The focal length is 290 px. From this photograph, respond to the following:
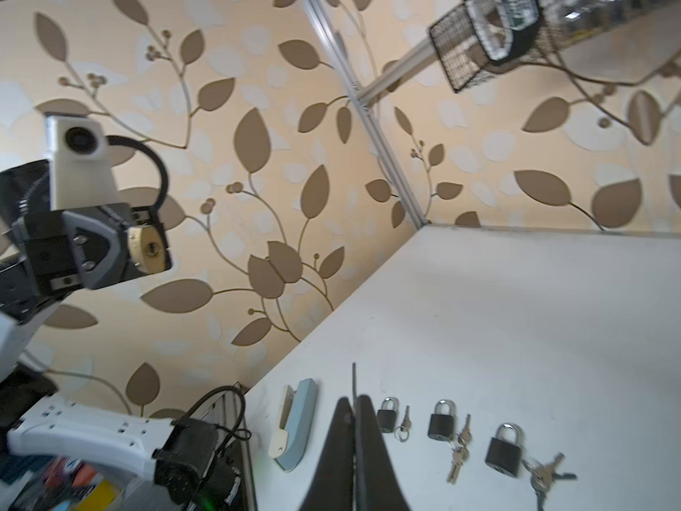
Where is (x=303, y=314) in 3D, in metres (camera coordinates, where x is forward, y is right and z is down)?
(0.877, -0.107, 0.164)

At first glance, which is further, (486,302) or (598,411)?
(486,302)

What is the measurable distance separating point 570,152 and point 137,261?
643 millimetres

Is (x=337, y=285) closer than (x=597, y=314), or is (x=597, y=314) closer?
(x=597, y=314)

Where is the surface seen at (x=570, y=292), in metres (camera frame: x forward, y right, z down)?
(0.434, 0.364, 0.055)

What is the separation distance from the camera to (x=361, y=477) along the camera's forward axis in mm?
64

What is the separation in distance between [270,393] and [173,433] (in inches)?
9.63

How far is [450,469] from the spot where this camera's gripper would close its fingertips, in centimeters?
34.7

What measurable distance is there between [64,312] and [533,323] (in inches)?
36.56

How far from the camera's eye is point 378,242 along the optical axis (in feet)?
3.121

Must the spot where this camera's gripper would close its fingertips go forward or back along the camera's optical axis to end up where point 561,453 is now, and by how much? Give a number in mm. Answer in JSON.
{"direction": "forward", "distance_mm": 203}

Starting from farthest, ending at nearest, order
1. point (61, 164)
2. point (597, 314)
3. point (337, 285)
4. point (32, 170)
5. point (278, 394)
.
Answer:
point (337, 285)
point (278, 394)
point (597, 314)
point (32, 170)
point (61, 164)

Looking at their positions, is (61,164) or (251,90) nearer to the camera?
(61,164)

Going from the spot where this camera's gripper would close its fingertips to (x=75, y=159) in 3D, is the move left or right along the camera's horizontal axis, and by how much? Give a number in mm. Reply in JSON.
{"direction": "left", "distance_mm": 232}

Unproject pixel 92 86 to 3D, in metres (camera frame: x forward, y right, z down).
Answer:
(0.634, -0.528, -0.339)

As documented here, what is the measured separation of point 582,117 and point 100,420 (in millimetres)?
872

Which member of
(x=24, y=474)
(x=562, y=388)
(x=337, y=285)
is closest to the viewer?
(x=562, y=388)

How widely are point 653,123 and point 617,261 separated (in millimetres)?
191

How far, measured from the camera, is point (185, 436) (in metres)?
0.477

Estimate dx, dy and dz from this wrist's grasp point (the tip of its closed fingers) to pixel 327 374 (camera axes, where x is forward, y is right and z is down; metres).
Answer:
(0.530, -0.030, 0.192)

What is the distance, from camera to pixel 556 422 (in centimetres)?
32.2

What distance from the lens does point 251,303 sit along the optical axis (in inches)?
32.05

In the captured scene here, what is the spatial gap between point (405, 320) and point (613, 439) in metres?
0.367

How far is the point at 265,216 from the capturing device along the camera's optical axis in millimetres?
803

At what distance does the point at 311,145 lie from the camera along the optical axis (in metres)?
0.829

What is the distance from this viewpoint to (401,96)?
0.725 metres

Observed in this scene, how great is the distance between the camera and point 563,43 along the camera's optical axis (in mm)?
287
